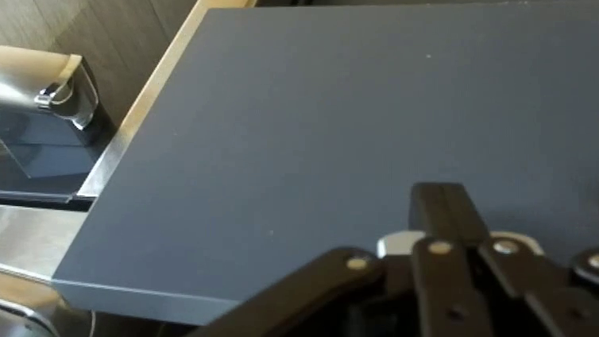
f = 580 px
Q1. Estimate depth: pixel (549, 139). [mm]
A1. 188 millimetres, roughly.

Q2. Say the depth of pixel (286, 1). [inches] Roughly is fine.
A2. Around 17 inches.

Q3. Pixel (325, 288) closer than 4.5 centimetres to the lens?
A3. No.

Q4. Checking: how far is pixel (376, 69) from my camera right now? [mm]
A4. Looks like 226 millimetres.

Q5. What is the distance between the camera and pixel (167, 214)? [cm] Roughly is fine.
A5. Roughly 20 centimetres from the viewpoint.

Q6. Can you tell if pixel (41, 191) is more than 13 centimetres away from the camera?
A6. Yes.

